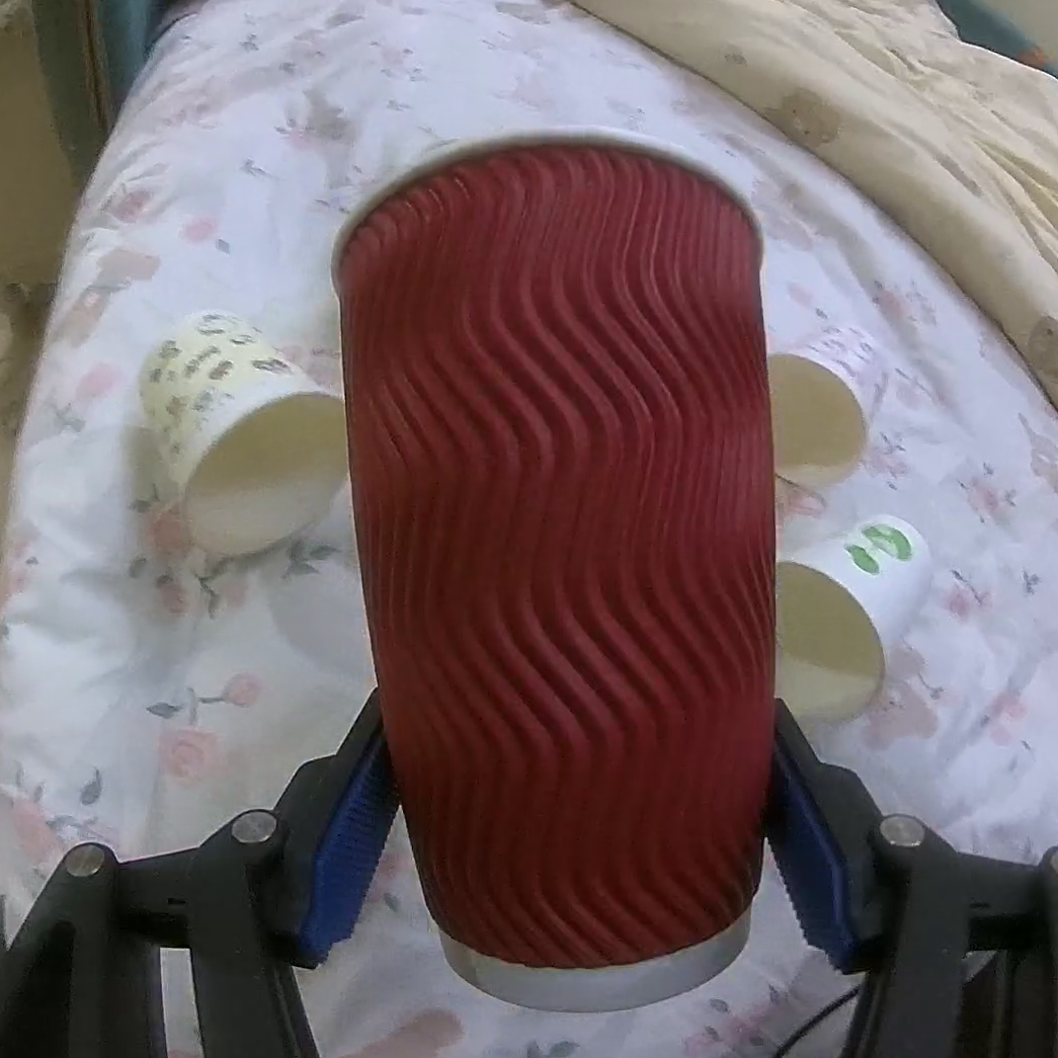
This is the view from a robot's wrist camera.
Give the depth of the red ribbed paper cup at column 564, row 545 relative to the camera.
3 inches
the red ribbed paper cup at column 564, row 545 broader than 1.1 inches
Yes
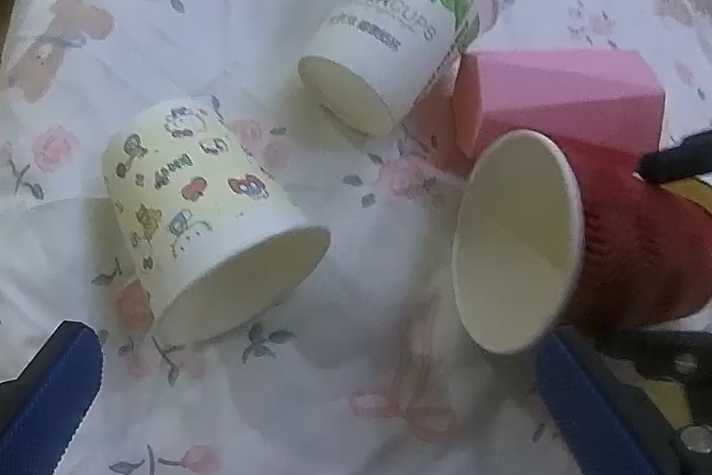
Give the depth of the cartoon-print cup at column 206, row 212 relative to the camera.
6 inches
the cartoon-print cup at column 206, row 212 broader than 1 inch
Yes
